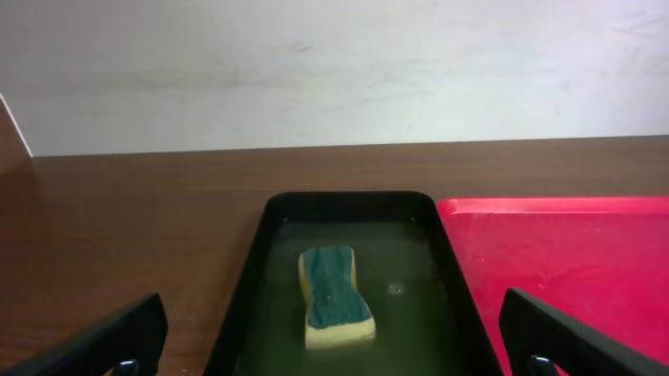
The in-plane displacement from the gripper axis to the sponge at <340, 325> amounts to 4 millimeters right and 135 millimeters down.
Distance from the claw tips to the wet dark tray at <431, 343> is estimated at 210 millimeters.
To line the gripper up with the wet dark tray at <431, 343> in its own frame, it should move 76 millimeters right and 157 millimeters down.
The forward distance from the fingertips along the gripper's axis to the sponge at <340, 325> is 115 millimeters.
